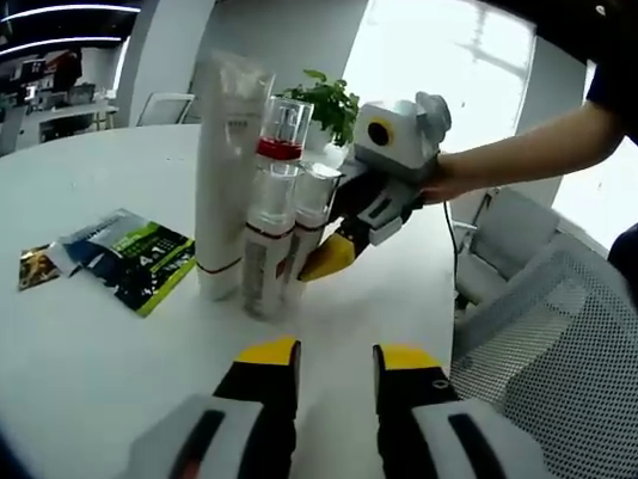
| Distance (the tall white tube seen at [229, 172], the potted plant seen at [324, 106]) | 84.6 cm |
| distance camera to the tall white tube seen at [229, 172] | 15.6 cm |
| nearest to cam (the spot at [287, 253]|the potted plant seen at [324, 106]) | The spot at [287, 253] |
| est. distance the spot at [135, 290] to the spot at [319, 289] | 18.0 cm |
